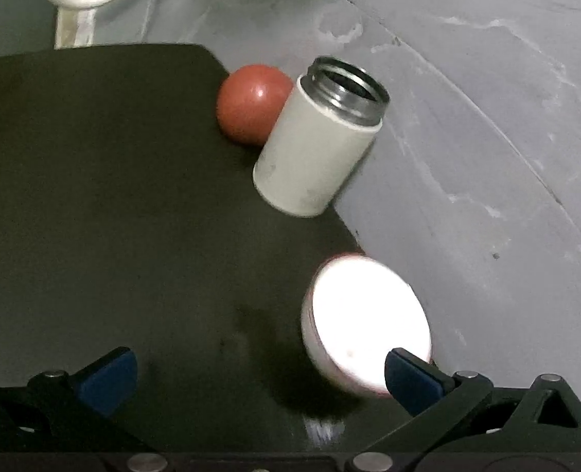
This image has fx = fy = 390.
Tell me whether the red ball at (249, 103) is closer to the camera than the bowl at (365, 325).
no
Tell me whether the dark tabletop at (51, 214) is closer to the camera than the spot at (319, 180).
yes
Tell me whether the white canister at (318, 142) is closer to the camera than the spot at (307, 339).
no
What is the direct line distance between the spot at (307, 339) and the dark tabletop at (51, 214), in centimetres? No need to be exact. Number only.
17
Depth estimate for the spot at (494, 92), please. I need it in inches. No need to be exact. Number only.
8
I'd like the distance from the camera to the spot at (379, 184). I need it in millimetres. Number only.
283
